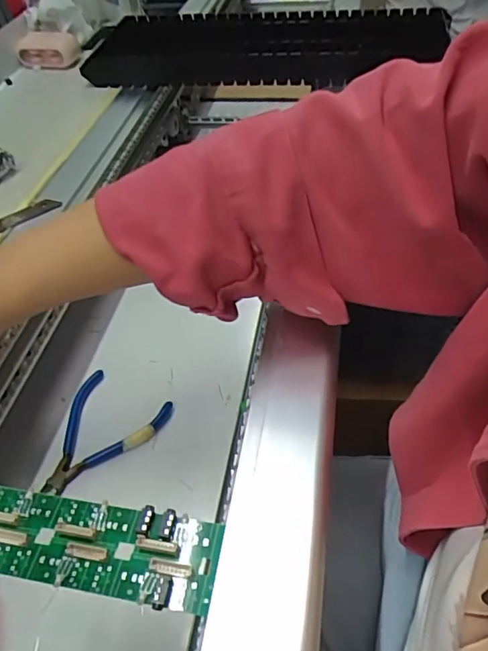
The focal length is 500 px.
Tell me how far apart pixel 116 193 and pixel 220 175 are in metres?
0.06

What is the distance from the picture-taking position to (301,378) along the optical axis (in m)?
0.31

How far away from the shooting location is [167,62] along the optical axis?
54.5cm

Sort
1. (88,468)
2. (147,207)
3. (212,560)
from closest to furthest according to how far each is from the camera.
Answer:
(212,560)
(147,207)
(88,468)

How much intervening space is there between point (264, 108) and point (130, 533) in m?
0.71

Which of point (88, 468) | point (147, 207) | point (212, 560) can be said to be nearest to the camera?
point (212, 560)

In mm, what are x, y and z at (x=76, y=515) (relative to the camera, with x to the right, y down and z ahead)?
(-88, 99, 263)

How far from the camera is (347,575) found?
41.1cm

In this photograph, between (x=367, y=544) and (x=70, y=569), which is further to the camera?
(x=367, y=544)

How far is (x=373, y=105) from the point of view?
249 mm

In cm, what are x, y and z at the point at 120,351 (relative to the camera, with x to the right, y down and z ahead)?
(-11.4, 2.4, 46.7)

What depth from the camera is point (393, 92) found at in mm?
248

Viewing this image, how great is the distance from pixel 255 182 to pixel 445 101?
0.305 feet

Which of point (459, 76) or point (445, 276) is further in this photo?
point (445, 276)

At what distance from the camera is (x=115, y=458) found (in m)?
0.40

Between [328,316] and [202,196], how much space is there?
0.10m

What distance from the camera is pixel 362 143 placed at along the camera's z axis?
0.25 m

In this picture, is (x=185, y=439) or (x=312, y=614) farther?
(x=185, y=439)

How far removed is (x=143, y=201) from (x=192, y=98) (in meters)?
0.57

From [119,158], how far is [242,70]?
0.17 meters

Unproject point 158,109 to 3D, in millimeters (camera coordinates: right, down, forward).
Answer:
(-97, -246, 574)

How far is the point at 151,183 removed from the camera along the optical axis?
271 mm

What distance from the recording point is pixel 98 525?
10.16 inches
